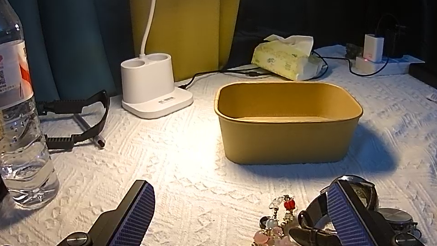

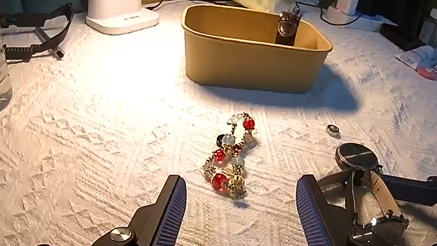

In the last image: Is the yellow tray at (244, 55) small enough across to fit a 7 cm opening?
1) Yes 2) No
2)
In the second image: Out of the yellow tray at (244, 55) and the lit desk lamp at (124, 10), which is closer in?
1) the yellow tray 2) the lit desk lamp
1)
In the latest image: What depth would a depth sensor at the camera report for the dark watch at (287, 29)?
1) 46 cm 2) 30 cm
2)
